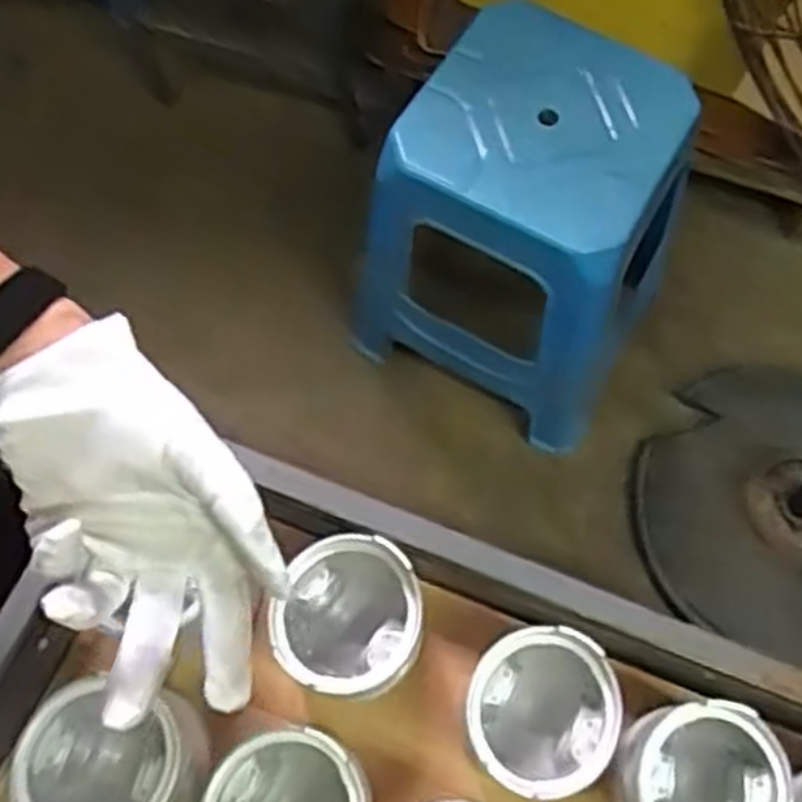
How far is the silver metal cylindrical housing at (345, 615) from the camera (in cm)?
55.5
